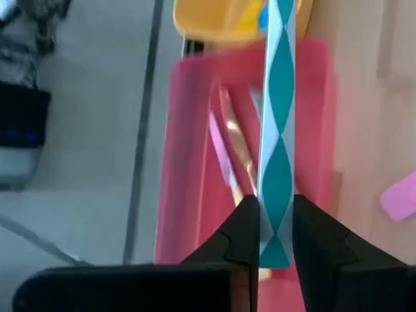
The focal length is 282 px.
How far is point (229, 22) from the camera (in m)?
0.366
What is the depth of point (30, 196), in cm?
239.1
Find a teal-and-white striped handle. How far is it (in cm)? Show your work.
Position in the image: (276, 130)
Opposite edges: (260, 134), (293, 134)
Size in the image = 293 - 260 = 33 px
True size ~ 1.1 cm
Depth = focal length * true size / size in the image = 282 * 1.1 / 33 = 9.4 cm
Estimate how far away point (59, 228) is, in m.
2.150
